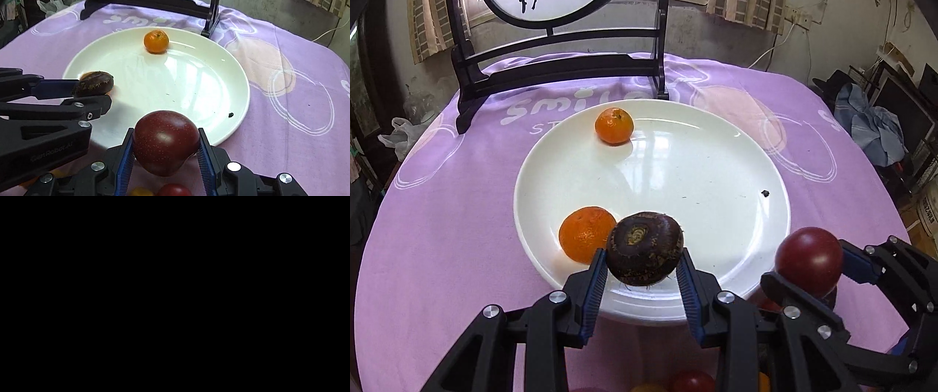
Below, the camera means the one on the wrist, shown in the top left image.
Looking through the camera, the dark red plum at [165, 145] is about 90 millimeters away.
Width-wise, the dark red plum at [165, 145] comes in at 38 millimeters.
